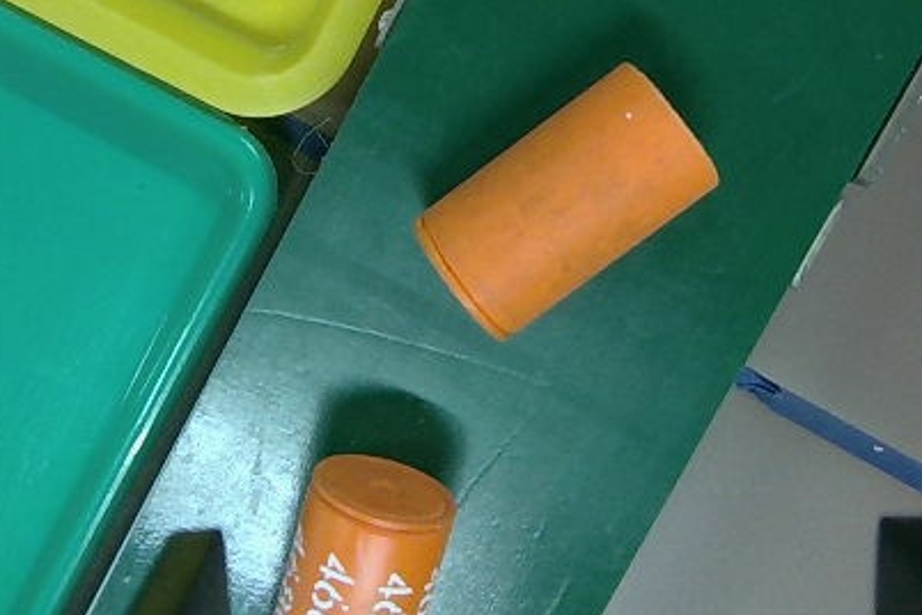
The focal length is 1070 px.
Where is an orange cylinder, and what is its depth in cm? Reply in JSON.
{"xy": [611, 168], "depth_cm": 30.8}
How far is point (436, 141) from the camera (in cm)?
33.5
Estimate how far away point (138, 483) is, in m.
0.399
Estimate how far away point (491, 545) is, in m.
0.345
